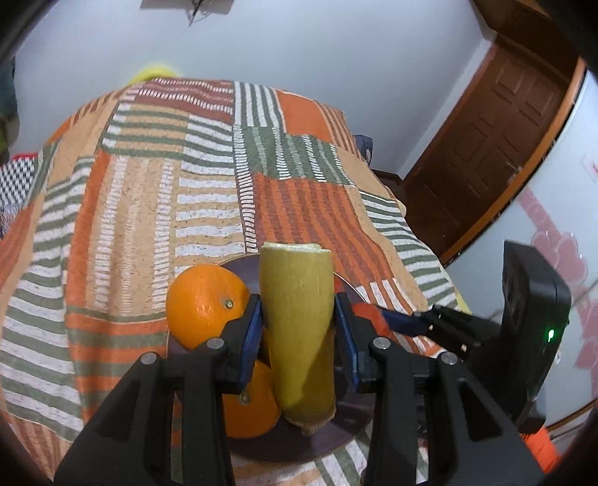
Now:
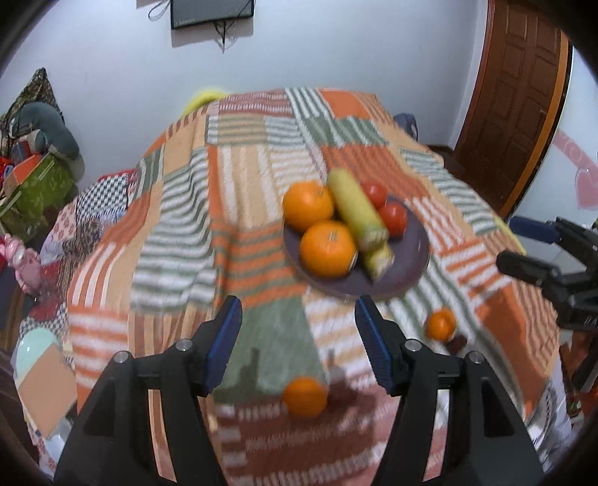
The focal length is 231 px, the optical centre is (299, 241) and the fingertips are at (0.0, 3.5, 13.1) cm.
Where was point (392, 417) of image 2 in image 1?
out of view
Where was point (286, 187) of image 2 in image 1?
[188, 246]
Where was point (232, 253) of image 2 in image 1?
[98, 363]
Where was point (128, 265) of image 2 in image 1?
out of view
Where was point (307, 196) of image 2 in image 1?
[205, 301]
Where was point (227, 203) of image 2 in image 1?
[95, 268]
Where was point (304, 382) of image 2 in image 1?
out of view
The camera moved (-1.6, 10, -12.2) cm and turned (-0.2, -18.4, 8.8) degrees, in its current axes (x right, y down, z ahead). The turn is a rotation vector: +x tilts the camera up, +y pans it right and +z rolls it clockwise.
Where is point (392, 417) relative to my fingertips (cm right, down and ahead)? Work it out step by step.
In image 1: out of view, so can't triangulate
Depth by eye ~ 14.9 cm
Right of the camera ~ 8.3 cm
Down from the camera ~ 15.8 cm
From the fingertips = (right, down, depth) - fingertips = (8.3, 15.8, 14.9) - (0.0, 3.5, 13.1) = (8.3, 12.3, 1.8) cm
Between the fingers? no
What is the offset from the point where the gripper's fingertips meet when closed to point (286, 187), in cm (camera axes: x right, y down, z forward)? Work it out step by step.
In image 1: (188, 246)
Lens distortion: small
Corrected for the turn = (188, 246) rotated by (0.2, 18.4, -8.8) degrees = (271, 255)
Parallax in y = 255 - 187 = 68 px
Pixels from centre = 255 - 241 = 14 px
Depth = (focal length * move down - pixels from centre * move ahead) / parallax = (231 * 10 - 14 * (-12.2)) / 68 = (2310 - (-170.8)) / 68 = 2480.8 / 68 = 36.5 cm
Right of the camera ~ -2.2 cm
Down from the camera ~ -8.6 cm
From the fingertips = (right, down, depth) - fingertips = (-2.2, -8.6, 36.5) - (0.0, 3.5, 13.1) = (-2.2, -12.1, 23.4) cm
Between the fingers? no
